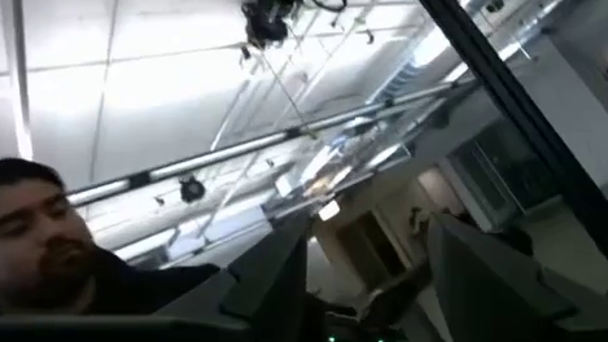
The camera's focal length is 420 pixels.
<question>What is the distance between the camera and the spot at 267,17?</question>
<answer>2.68 metres</answer>
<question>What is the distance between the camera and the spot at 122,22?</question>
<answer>2.40 metres</answer>
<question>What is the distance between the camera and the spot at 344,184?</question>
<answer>5.37 metres</answer>
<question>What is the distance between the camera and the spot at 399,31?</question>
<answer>4.03 metres</answer>
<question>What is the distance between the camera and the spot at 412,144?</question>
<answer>5.22 metres</answer>
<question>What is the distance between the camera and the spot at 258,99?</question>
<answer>3.84 metres</answer>
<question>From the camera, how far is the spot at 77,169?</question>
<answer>3.41 metres</answer>
